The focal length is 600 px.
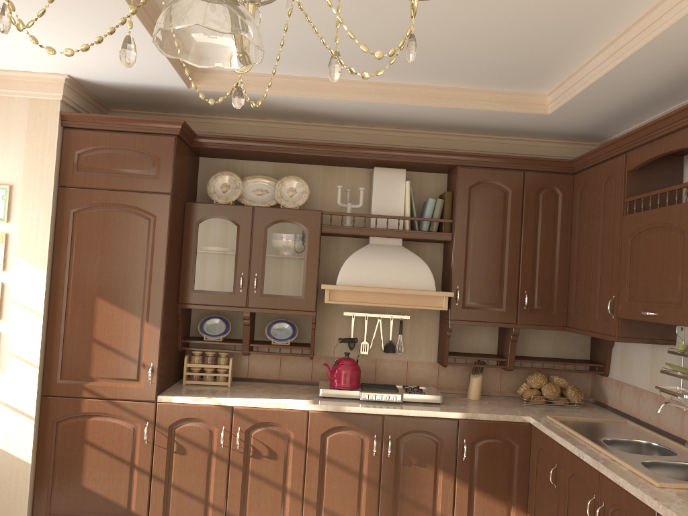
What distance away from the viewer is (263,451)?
10.4 feet

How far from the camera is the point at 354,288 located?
11.0 feet

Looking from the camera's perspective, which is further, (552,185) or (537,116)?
(552,185)

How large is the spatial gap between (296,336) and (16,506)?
172cm

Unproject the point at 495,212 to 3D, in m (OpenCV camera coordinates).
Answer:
(0.91, -0.27, 3.57)

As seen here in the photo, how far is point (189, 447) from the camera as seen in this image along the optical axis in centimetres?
317

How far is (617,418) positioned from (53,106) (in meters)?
3.52

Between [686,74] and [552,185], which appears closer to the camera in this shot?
[686,74]

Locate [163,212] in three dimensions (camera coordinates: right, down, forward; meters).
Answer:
(-0.97, -0.24, 3.20)

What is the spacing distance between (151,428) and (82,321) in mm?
680

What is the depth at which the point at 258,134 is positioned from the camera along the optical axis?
3.82 meters

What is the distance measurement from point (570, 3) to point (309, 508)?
2.68m

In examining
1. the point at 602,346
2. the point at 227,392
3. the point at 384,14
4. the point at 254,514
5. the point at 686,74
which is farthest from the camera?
the point at 602,346

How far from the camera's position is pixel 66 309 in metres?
3.18

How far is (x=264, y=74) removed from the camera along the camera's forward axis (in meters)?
3.23

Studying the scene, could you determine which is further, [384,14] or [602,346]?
[602,346]

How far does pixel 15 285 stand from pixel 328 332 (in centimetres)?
179

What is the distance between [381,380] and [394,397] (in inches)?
18.4

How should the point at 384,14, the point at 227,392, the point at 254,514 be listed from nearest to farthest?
the point at 384,14
the point at 254,514
the point at 227,392

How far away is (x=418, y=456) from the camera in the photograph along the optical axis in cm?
320

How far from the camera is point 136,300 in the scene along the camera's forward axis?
3184mm

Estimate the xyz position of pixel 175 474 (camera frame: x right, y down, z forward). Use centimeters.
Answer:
(-90, 115, 316)

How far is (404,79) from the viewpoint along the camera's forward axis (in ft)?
10.5
